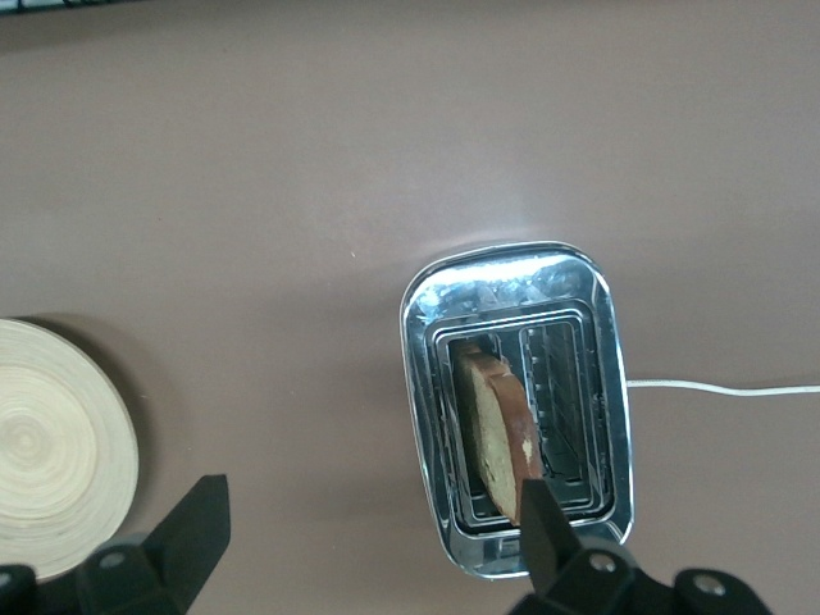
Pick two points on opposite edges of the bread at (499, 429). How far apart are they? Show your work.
Actual size: about 11.4 cm
Endpoints: (486, 354), (516, 524)
Size in pixels = sqrt((516 - 486)^2 + (524 - 354)^2) = 173 px
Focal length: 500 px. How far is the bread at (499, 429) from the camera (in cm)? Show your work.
Depth = focal length * actual size / size in pixels = 500 * 11.4 / 173 = 32.9 cm
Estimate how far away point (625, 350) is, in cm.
52.8
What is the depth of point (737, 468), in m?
0.538
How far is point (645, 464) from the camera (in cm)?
54.2
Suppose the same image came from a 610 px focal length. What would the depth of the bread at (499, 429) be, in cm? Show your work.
Depth = focal length * actual size / size in pixels = 610 * 11.4 / 173 = 40.2 cm
